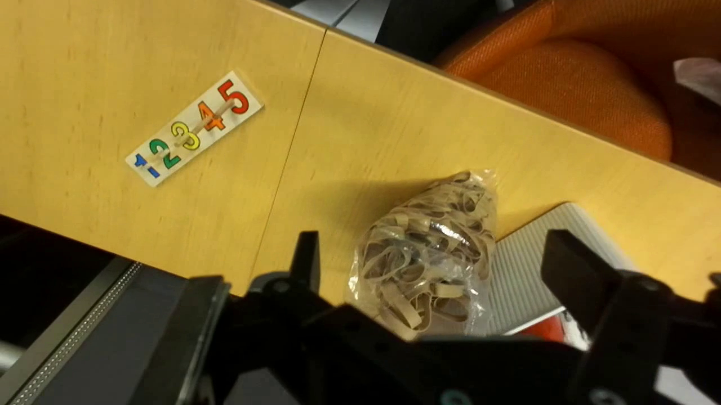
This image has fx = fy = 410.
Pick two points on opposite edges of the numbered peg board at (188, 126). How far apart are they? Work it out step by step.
Physical size ≈ 5.2 cm
Edges: (179, 114), (205, 148)
Size in the image = sqrt((205 - 179)^2 + (148 - 114)^2) = 43 px
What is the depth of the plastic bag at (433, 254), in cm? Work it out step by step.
Physical size ≈ 14.3 cm
Edges: (355, 251), (489, 257)
Size in the image = sqrt((489 - 355)^2 + (257 - 251)^2) = 134 px
Depth = focal length * physical size / size in the image = 410 * 14.3 / 134 = 43.8 cm
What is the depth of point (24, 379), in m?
0.527
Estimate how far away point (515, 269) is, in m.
0.502
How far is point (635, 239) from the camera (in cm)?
53.9
